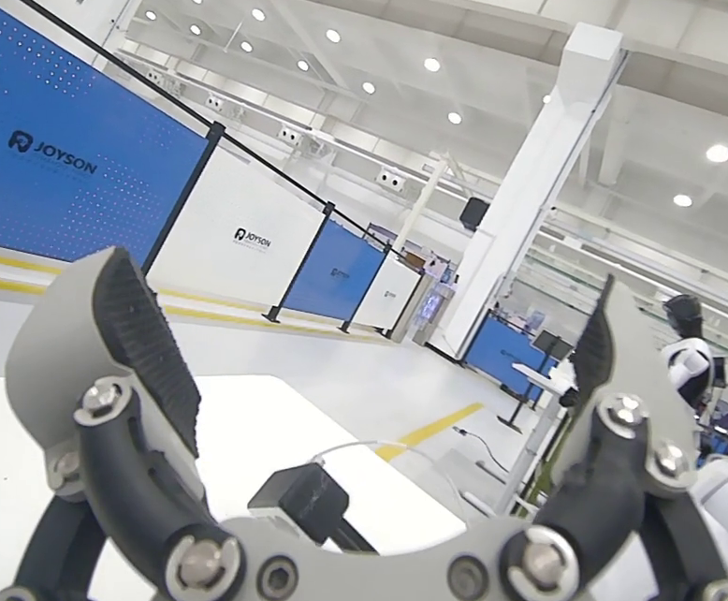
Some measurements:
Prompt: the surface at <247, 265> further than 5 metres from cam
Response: no

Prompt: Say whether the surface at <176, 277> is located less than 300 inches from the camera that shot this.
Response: yes

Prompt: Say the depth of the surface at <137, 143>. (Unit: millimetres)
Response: The surface at <137, 143> sits about 2282 millimetres away.

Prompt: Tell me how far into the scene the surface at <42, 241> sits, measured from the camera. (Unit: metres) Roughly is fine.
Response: About 2.16 metres from the camera.

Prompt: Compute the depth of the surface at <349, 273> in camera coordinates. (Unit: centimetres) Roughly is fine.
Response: Looks like 466 centimetres.

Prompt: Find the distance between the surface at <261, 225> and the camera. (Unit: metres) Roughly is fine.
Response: 3.34 metres or so.

